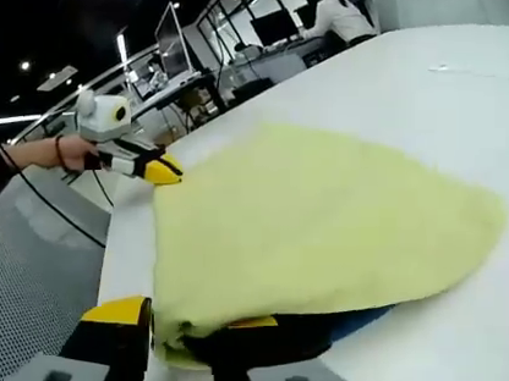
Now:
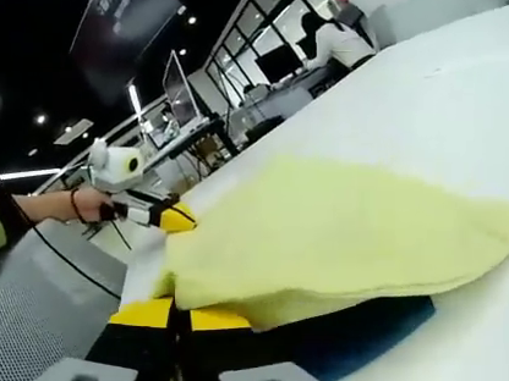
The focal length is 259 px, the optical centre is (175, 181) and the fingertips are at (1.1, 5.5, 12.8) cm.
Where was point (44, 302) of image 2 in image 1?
[28, 250]
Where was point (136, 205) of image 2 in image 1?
[121, 155]
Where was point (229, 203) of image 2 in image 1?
[218, 160]
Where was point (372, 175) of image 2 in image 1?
[371, 153]
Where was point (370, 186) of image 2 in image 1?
[369, 164]
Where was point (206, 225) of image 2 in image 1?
[192, 180]
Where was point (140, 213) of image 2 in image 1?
[124, 163]
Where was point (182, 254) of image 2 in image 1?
[169, 208]
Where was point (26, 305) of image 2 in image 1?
[11, 255]
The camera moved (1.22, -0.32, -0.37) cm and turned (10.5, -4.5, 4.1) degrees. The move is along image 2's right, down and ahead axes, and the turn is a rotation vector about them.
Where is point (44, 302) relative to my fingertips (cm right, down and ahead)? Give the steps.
In image 1: (28, 250)
Lens distortion: too large to triangulate
Depth ≈ 24.6 cm
Right of the camera ≈ -15.0 cm
Down from the camera ≈ 13.8 cm
Offset = (right, down, depth) − fingertips = (-15.0, 13.8, 24.6) − (1.1, 5.5, 12.8) = (-16.1, 8.3, 11.8) cm
Would closing now pinch that exact spot? no
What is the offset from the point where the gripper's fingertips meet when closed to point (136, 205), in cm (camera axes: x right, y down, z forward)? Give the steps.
In image 1: (121, 155)
Lens distortion: small
Without the rotation = (121, 155) rotated by (-10.5, 4.5, -4.1) degrees = (142, 206)
Parallax in x = 142 − 136 = 6 px, too small to triangulate
Depth ≈ 38.0 cm
Right of the camera = (x − centre x) × depth ÷ focal length = (136 − 175) × 38.0 ÷ 259 = -5.7 cm
Down from the camera = (y − centre y) × depth ÷ focal length = (205 − 181) × 38.0 ÷ 259 = 3.5 cm
Offset = (right, down, depth) − fingertips = (-5.7, 3.5, 38.0) − (1.1, 5.5, 12.8) = (-6.8, -2.0, 25.2) cm
Would closing now pinch that exact spot? no
